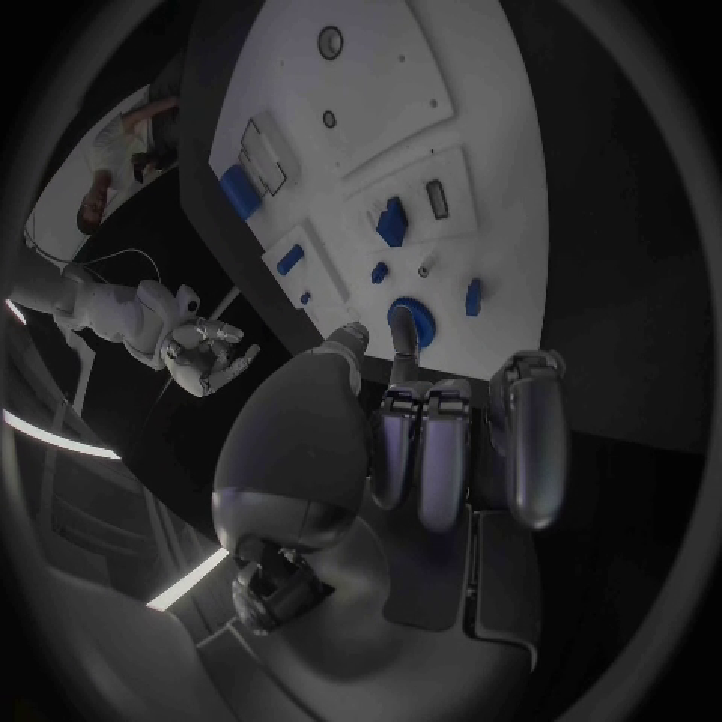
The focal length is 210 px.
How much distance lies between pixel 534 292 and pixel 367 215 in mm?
157

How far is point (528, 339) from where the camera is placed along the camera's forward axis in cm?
16.2

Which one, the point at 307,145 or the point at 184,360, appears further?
the point at 184,360

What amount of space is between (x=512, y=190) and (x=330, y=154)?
0.481 feet

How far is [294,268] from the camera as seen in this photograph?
0.947 ft

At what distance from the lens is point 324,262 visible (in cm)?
24.9

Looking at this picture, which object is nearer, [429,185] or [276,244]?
[429,185]

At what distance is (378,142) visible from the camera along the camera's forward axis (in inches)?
4.65

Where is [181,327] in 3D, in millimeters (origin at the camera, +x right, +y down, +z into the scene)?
(-286, -43, 243)

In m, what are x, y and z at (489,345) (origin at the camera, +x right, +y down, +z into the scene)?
(0.139, -0.014, 0.200)

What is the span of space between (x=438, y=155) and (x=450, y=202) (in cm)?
2.9

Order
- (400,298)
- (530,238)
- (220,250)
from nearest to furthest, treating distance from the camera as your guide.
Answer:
(530,238) → (400,298) → (220,250)

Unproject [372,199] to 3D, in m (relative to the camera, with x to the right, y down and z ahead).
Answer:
(0.008, -0.113, 0.156)

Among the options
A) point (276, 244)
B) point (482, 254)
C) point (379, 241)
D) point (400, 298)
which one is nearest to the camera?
point (482, 254)

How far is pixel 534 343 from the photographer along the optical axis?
0.160m

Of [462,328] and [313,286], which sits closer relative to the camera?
[462,328]

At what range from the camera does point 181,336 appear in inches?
9.62

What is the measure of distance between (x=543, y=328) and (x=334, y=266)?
9.78 inches

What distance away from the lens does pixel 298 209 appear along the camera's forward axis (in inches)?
8.64

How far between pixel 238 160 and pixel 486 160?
0.973 feet

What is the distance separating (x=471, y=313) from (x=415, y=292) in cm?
7.4

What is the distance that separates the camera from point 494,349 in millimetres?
199

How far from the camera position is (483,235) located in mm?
132
